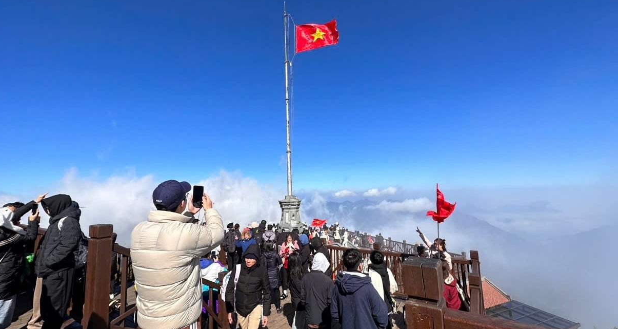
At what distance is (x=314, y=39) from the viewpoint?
16.2 m

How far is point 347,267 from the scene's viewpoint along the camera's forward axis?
144 inches

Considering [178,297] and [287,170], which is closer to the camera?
[178,297]

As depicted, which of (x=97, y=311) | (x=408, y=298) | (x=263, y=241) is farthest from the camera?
(x=263, y=241)

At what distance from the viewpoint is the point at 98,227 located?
3.68 meters

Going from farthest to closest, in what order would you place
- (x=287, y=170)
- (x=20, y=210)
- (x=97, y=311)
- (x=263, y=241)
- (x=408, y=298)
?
1. (x=287, y=170)
2. (x=263, y=241)
3. (x=20, y=210)
4. (x=97, y=311)
5. (x=408, y=298)

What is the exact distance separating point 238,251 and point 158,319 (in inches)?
265

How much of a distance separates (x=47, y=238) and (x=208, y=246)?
3008mm

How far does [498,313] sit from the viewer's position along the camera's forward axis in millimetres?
20266

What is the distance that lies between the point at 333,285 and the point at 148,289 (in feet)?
9.45

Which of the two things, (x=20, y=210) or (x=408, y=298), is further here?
(x=20, y=210)

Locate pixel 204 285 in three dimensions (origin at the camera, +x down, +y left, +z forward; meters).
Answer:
(2.24, 1.95, 4.80)

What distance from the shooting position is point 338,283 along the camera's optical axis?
3467mm

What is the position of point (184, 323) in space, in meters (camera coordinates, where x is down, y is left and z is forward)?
(1.50, 1.17, 2.43)

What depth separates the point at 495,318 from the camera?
186 centimetres

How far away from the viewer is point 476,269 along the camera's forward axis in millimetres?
5893

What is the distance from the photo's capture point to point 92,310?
349 cm

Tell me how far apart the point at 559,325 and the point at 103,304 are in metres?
30.3

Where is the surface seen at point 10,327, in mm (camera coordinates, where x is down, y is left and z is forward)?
(2935, 5365, 4577)

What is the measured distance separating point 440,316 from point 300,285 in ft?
9.76

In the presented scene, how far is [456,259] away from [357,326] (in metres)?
4.61

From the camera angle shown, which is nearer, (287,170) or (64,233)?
(64,233)

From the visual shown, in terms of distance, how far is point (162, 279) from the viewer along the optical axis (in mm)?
2273
